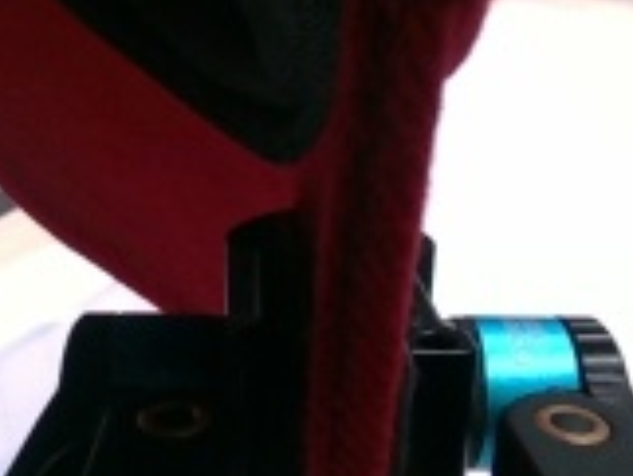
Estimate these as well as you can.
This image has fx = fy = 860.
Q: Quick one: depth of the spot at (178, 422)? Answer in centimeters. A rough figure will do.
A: 7
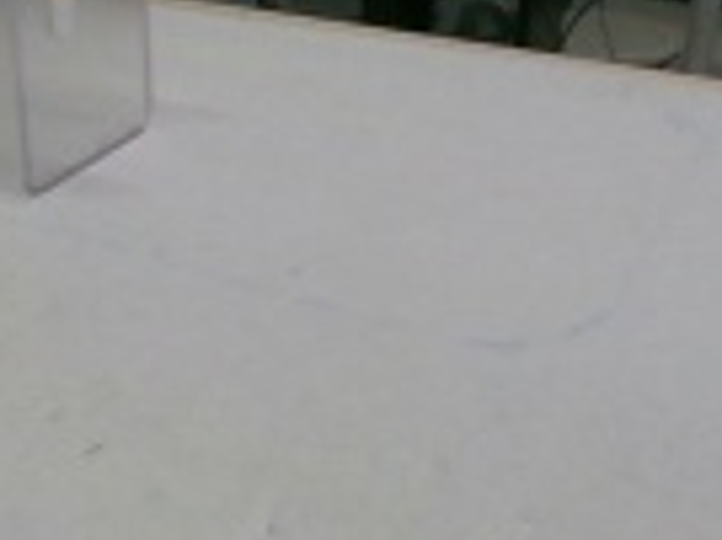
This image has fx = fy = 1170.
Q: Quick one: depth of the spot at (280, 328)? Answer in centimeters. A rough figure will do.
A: 28
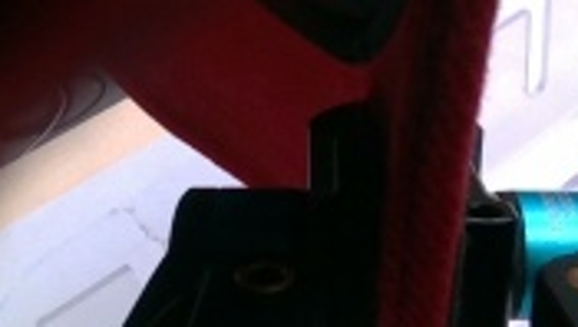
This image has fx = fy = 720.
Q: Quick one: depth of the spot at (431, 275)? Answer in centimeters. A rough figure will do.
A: 7
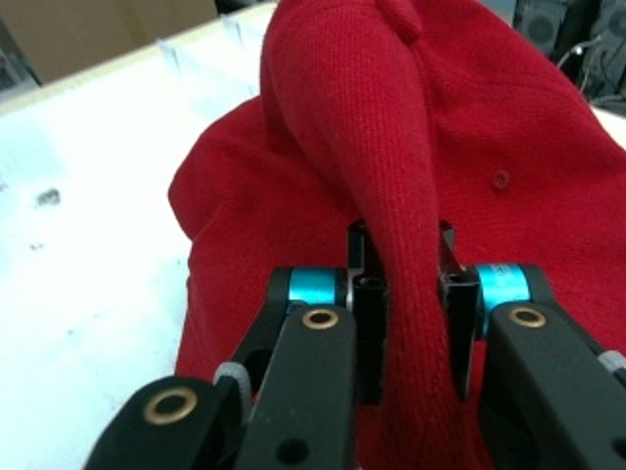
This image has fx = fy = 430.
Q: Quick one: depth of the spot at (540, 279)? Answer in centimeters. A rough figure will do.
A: 8
